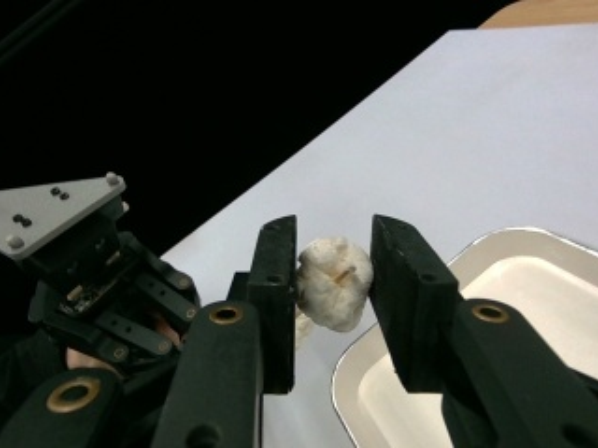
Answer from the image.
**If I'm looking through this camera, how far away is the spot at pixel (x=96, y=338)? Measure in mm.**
About 204 mm

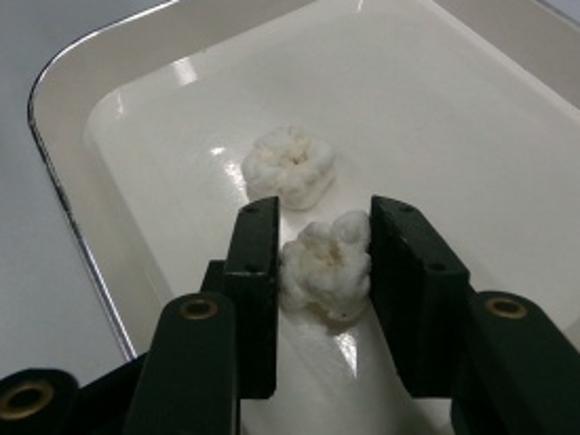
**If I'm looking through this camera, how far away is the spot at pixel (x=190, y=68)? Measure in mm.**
About 155 mm

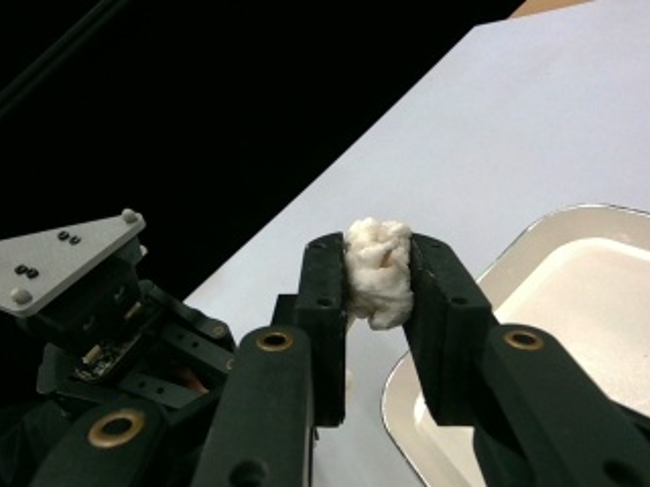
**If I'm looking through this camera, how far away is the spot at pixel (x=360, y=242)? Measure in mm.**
About 107 mm

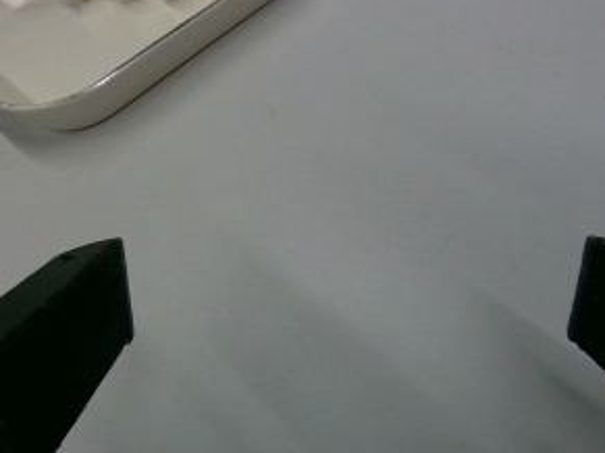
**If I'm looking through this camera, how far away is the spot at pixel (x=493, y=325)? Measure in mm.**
About 113 mm

